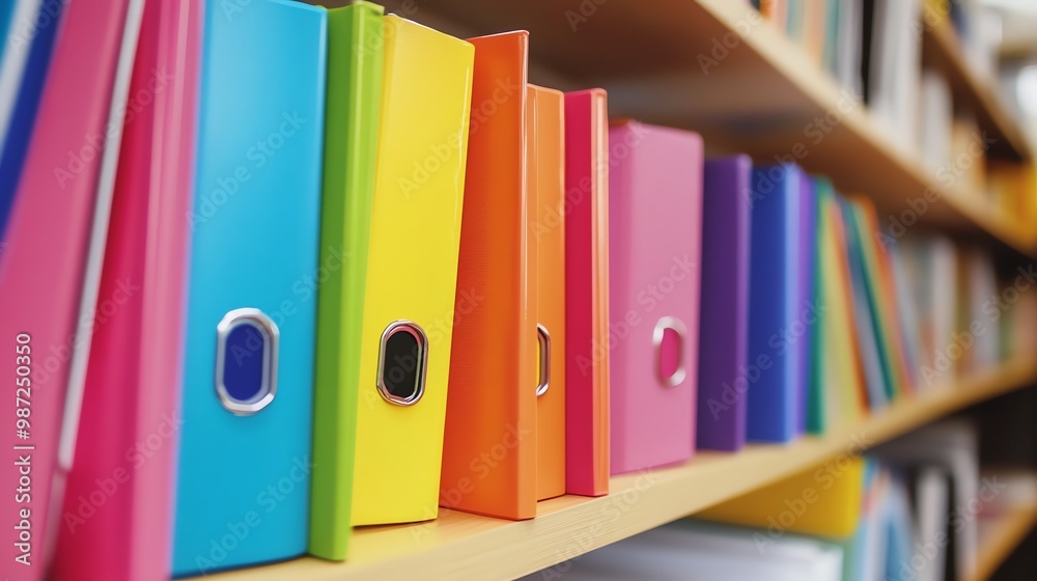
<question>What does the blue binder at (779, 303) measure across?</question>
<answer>2.7 inches.</answer>
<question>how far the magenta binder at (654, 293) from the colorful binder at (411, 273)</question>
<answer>12.1 inches.</answer>
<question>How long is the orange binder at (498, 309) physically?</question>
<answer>13.7 inches.</answer>
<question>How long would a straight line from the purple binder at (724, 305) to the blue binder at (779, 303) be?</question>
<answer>4.0 inches.</answer>
